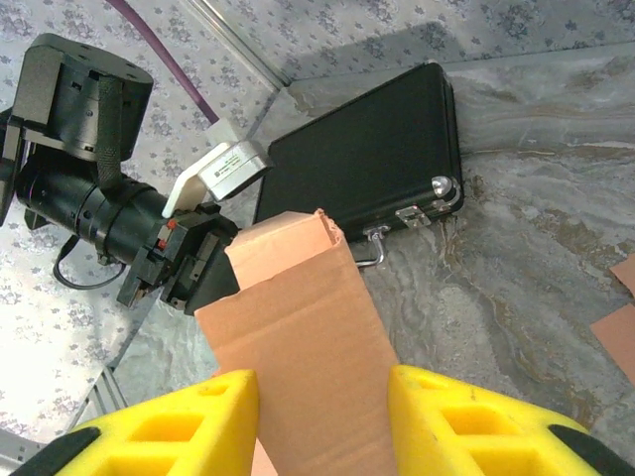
How far does the surface at [501, 315] lie from the point of view of this shot?
1: 36 cm 2: 67 cm 3: 234 cm 4: 125 cm
1

How far does the surface at [320, 322] lie from the point of view of this shot?
1: 9 cm 2: 6 cm
1

How far does the surface at [612, 66] lie from the point of view of this shot?
1: 87 cm 2: 40 cm 3: 191 cm
2

How far does the surface at [65, 303] lie from the point of view of this shot?
1: 73 cm 2: 118 cm
1

How far does the surface at [72, 120] lie from the point of view of this shot?
1: 84 cm 2: 45 cm 3: 24 cm 4: 13 cm
3

How far does the surface at [219, 379] lie from the point of view of this shot?
1: 27 cm 2: 15 cm 3: 8 cm
3

